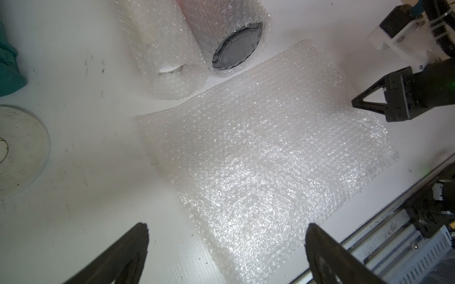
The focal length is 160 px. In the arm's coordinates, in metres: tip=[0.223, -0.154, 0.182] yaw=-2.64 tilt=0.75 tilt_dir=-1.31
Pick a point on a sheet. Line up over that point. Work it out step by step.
Sheet: pixel (258, 152)
Where the gripper would land: (205, 202)
Gap right in the image: about 0.094 m
Gap up in the image: about 0.077 m
Image right, in the arm's axes = (cos(yaw), sin(yaw)) = (cos(-2.64), sin(-2.64)) = (-0.877, -0.481)
Image up, in the arm's axes = (-sin(yaw), cos(yaw)) = (0.481, -0.877)
Move = gap right * image right + gap up * image up = 0.094 * (-0.877, -0.481) + 0.077 * (0.481, -0.877) = (-0.045, -0.113) m
Target = tip + move = (0.223, -0.154) + (-0.045, -0.113) = (0.178, -0.267) m
Length of the move = sqrt((-0.045)^2 + (-0.113)^2) = 0.122 m
Lined up before moving (within 0.02 m)? 0.122 >= 0.02, so no
